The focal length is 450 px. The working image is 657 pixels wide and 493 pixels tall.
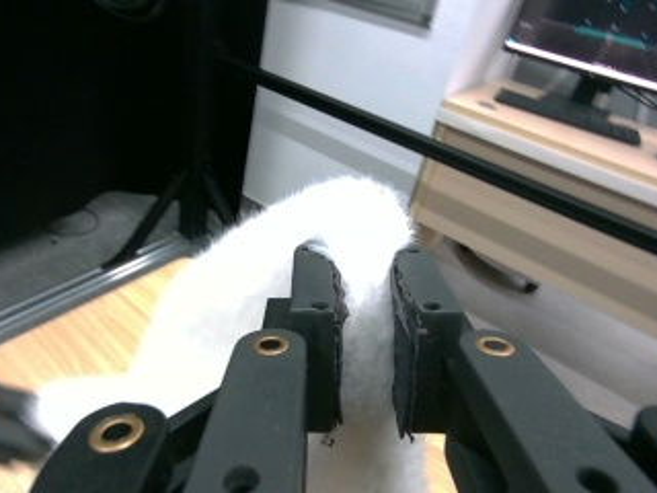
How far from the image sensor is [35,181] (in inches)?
56.88

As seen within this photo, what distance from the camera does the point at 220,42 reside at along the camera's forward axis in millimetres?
1354

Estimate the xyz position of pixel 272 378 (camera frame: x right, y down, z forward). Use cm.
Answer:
(-0.8, 1.9, 6.2)

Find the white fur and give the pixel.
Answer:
(249,272)

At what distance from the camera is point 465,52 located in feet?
4.085

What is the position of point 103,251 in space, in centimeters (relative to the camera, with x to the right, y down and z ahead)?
(-83.8, 1.9, 164.2)

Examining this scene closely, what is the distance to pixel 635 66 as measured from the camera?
4.394ft

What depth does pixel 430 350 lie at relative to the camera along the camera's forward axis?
0.078m

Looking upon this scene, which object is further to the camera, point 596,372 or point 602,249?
point 596,372

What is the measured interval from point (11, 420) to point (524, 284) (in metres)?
1.937

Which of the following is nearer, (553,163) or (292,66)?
(553,163)

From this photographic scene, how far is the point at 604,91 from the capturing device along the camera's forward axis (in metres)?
1.501

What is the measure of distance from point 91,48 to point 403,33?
94.3cm

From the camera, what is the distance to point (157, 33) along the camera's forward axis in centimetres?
148.8

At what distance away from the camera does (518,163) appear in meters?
1.247

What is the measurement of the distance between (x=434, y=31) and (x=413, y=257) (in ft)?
4.227

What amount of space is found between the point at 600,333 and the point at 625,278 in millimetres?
600

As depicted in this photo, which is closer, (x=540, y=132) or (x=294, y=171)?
(x=540, y=132)
